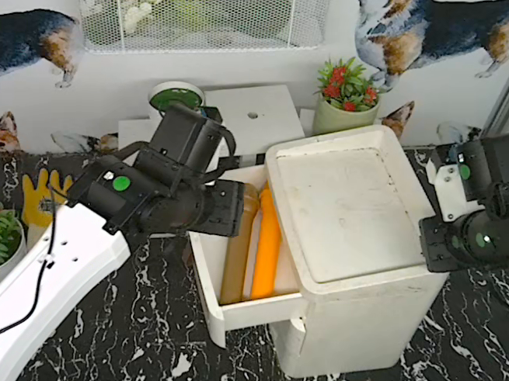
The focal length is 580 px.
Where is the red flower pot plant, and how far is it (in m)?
(346, 95), 0.947 m
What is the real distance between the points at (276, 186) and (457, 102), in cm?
56.4
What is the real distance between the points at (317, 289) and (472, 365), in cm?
38.7
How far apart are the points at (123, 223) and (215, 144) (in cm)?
14.4
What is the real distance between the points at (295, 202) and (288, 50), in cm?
25.9
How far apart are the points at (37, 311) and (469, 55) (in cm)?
98.9
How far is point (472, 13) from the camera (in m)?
1.040
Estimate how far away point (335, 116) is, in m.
0.963
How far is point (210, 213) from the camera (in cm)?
66.5
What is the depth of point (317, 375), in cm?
92.5
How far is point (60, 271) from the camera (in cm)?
48.0
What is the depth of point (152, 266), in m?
1.062
